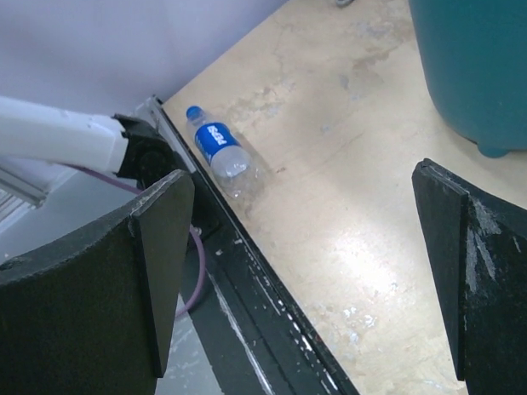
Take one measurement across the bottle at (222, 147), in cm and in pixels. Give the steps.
Actual span ~ 5.2 cm
Edges: (204, 158), (236, 140)
Span in pixels = sqrt((236 - 204)**2 + (158 - 140)**2) = 37 px
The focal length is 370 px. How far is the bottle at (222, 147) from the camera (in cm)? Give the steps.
Distance from the camera = focal length * actual span / span in pixels = 370 * 5.2 / 37 = 52.0 cm
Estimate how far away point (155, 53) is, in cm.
65.7
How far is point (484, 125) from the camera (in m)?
0.360
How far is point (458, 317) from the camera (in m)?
0.104
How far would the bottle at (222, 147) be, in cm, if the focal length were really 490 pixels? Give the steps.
Distance from the camera = focal length * actual span / span in pixels = 490 * 5.2 / 37 = 68.9 cm
